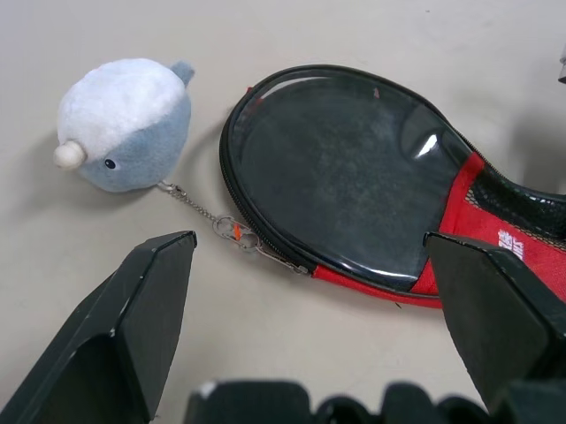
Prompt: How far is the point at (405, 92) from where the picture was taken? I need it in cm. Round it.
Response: 26 centimetres

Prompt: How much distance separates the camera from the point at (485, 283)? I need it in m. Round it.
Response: 0.07 metres

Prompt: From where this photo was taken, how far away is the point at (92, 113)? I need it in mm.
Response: 163 millimetres

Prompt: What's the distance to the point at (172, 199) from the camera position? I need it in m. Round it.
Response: 0.21 metres

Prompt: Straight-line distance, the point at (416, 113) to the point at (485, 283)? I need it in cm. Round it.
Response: 21 centimetres

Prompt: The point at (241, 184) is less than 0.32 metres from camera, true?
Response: Yes

